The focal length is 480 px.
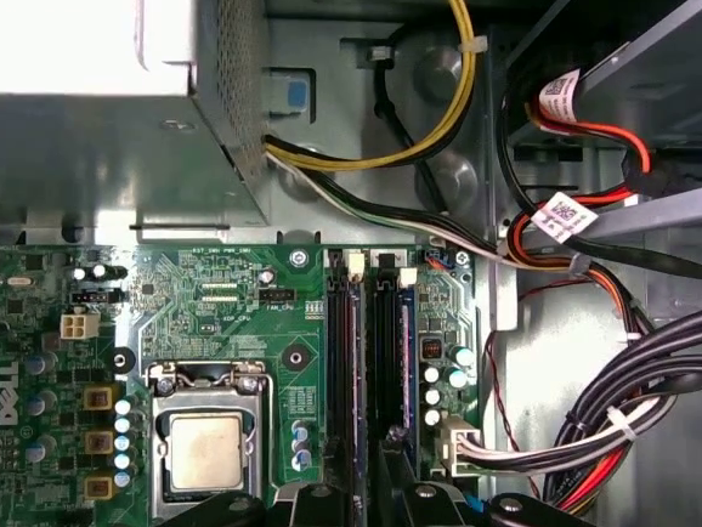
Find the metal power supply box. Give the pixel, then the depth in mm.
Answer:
(83,119), 79 mm

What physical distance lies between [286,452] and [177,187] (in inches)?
5.01

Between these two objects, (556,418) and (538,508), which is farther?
(556,418)

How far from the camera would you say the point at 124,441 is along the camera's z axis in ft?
0.63

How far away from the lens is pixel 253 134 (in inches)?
6.11

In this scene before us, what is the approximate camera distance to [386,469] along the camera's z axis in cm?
12.9

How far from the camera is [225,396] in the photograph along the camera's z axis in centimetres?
20.0

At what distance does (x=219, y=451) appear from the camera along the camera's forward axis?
0.20m

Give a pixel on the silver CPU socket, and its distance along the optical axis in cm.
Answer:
(205, 451), 19.8 cm

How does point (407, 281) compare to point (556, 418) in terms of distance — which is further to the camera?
point (556, 418)

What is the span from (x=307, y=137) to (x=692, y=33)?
147 mm

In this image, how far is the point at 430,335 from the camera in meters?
0.21

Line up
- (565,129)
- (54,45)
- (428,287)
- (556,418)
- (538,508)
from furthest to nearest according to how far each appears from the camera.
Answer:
(556,418) > (428,287) > (565,129) > (538,508) > (54,45)

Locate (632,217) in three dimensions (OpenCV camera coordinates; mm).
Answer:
(76, -12, 132)

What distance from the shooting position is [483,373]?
0.742 feet

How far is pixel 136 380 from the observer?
0.20 m

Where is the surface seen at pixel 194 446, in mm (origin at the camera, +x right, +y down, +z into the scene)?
(-65, 77, 197)

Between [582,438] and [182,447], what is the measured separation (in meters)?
0.15

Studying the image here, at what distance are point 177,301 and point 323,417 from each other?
80 millimetres

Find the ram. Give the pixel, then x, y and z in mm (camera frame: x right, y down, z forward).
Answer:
(339,375), at (-5, 47, 201)
